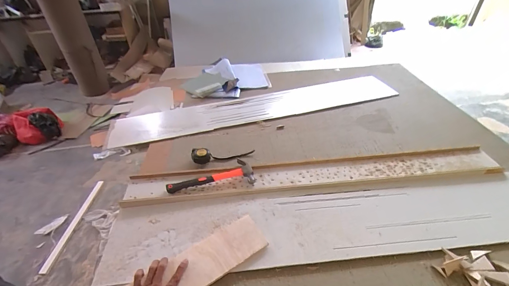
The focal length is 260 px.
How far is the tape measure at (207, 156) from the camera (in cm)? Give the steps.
Opposite edges: (191, 152), (253, 152)
Physical size ~ 22.3 cm
Size in pixels = 253 - 191 = 62 px
Depth = focal length * physical size / size in pixels = 260 * 22.3 / 62 = 93.5 cm
